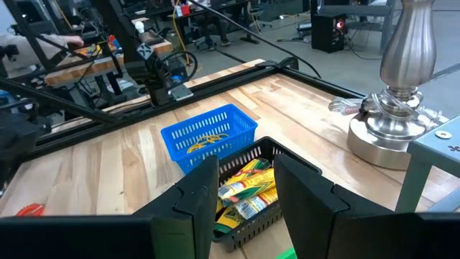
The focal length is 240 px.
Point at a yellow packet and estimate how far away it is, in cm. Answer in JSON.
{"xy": [231, 219], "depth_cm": 29.2}
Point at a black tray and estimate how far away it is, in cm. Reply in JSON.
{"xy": [266, 147], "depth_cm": 36.7}
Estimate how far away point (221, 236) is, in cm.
25.9
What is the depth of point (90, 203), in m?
0.392
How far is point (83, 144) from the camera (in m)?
0.572
